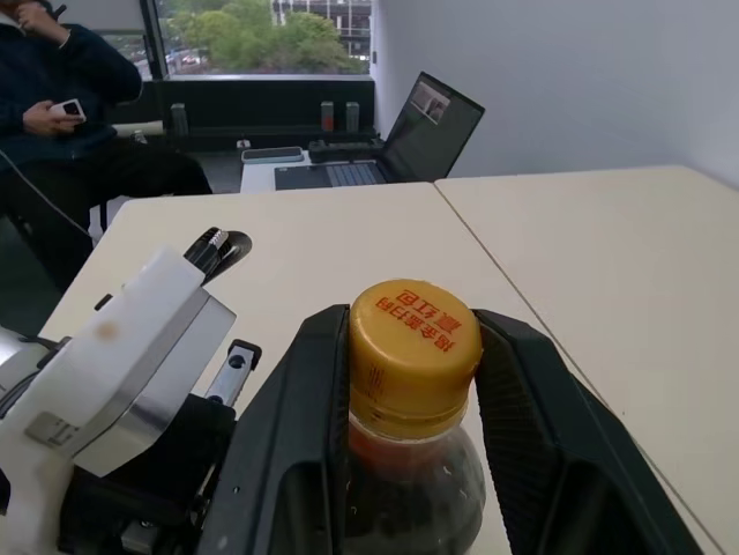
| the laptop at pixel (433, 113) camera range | 88.4 centimeters |
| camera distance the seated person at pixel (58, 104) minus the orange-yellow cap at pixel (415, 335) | 99.7 centimeters |
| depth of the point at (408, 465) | 9.7 centimeters |
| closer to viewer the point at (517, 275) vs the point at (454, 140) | the point at (517, 275) |
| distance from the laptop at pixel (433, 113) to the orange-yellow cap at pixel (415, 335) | 87.3 centimeters |
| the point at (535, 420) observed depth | 6.5 centimeters |
